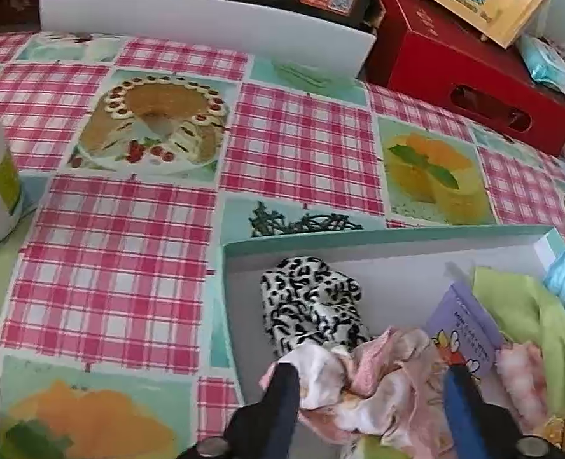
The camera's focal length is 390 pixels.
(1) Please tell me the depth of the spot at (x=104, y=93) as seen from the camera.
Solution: The spot at (x=104, y=93) sits about 293mm away.
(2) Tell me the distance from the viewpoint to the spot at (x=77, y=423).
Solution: Depth: 164mm.
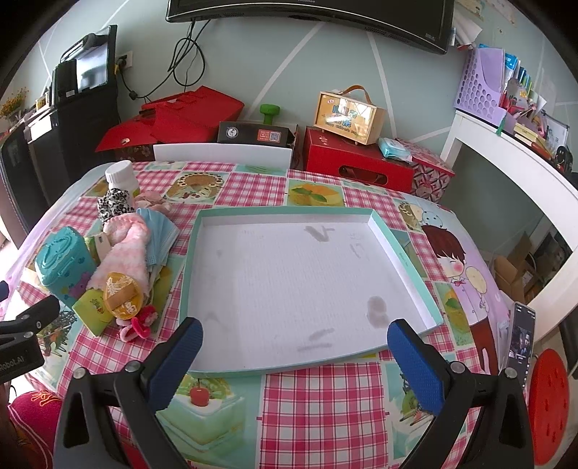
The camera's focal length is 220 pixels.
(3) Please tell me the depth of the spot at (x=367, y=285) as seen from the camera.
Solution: The spot at (x=367, y=285) sits about 285mm away.
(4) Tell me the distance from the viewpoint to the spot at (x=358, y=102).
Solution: Depth: 528mm.
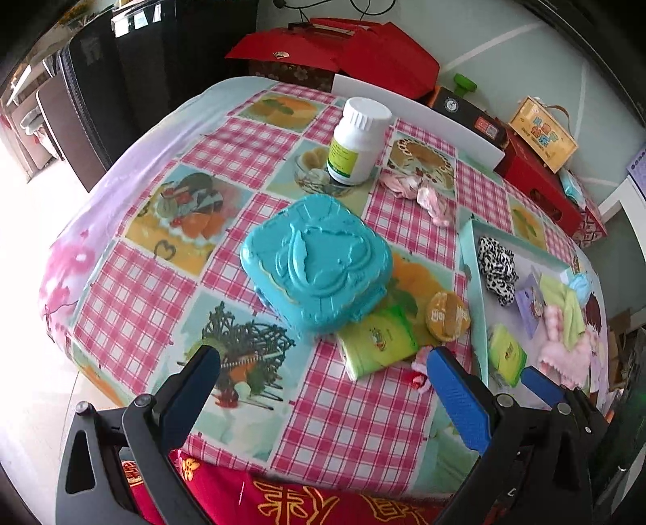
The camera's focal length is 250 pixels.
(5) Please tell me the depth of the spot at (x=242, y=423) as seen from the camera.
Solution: The spot at (x=242, y=423) sits about 166mm away.
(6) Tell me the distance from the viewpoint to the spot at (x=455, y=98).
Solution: Depth: 348mm.
